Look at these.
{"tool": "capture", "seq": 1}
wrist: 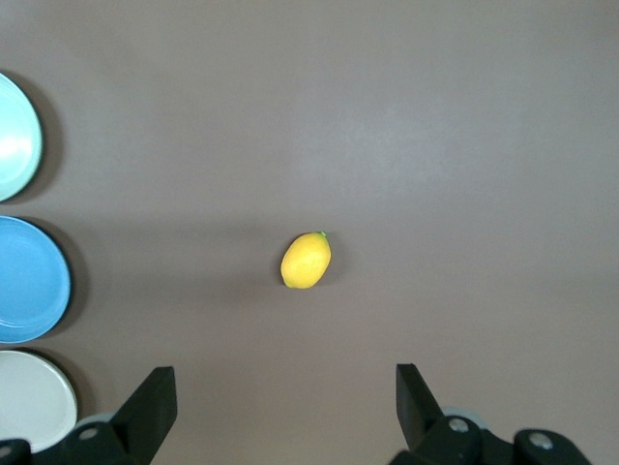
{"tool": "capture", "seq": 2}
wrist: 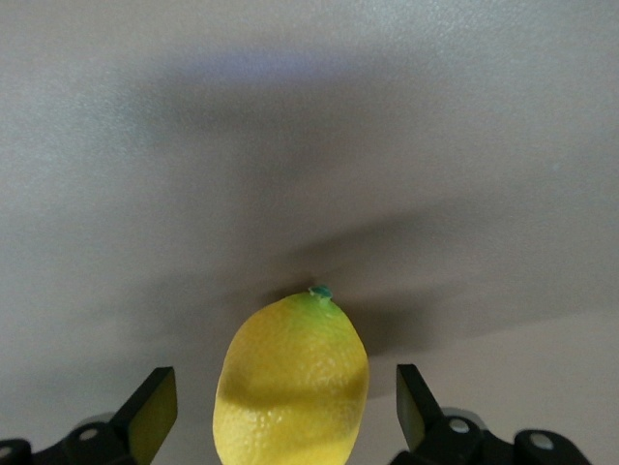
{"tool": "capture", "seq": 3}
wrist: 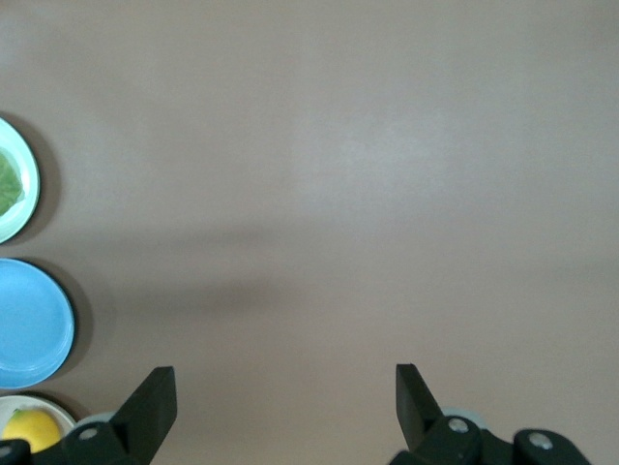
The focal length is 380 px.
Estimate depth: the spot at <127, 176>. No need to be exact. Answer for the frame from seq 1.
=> Approximately 57cm.
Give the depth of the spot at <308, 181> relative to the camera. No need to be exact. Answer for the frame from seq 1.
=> About 56cm from the camera.
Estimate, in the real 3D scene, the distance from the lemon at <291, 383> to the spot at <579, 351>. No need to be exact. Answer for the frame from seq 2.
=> Somewhere around 13cm.
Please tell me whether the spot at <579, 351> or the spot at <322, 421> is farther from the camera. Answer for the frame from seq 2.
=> Looks like the spot at <579, 351>.
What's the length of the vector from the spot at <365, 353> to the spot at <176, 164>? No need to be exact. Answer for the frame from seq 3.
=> Looks like 40cm.
